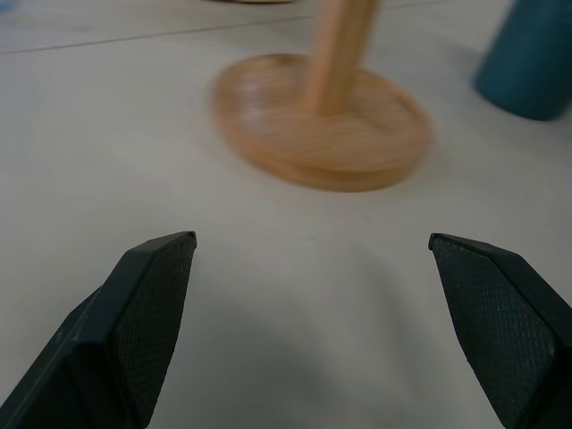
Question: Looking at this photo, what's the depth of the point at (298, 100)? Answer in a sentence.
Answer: Measured from the camera, the point at (298, 100) is 19.8 centimetres away.

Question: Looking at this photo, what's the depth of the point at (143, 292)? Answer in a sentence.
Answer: Measured from the camera, the point at (143, 292) is 6.8 centimetres away.

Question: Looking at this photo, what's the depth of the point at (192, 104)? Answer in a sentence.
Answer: Measured from the camera, the point at (192, 104) is 21.1 centimetres away.

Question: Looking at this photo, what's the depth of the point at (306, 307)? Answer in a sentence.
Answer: Measured from the camera, the point at (306, 307) is 12.1 centimetres away.

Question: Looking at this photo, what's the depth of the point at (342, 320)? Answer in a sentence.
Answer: Measured from the camera, the point at (342, 320) is 12.0 centimetres away.

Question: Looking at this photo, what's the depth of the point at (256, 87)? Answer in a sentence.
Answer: Measured from the camera, the point at (256, 87) is 20.5 centimetres away.

